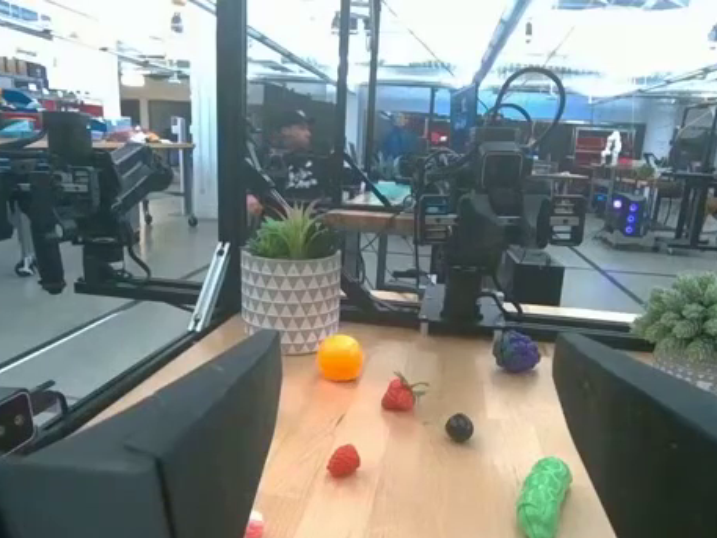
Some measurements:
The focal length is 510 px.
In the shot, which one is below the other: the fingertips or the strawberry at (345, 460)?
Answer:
the strawberry at (345, 460)
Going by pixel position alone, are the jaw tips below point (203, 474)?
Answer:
no
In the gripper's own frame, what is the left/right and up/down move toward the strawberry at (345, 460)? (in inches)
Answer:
left 1.3 inches, then down 9.0 inches
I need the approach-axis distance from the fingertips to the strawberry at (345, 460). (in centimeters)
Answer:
about 24.0 centimeters
